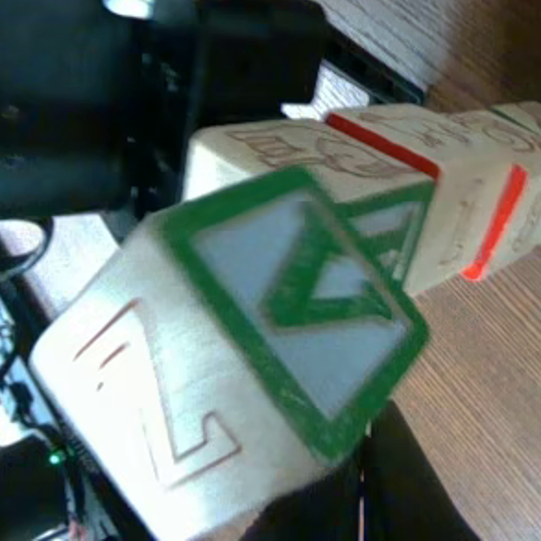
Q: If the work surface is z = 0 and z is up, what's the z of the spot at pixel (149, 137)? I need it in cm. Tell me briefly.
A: Its height is 11.0 cm.
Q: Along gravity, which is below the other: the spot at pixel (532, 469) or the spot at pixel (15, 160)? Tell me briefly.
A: The spot at pixel (532, 469) is lower.
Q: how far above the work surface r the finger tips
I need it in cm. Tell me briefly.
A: The drop is 11.5 cm.
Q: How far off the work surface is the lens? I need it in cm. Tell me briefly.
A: The camera is at 18.1 cm.
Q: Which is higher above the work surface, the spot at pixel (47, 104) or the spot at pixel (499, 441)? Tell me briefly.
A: It's the spot at pixel (47, 104).
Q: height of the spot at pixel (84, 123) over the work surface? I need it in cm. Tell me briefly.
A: It's 12.1 cm up.
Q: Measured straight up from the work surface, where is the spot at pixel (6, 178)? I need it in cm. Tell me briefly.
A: Its height is 13.5 cm.
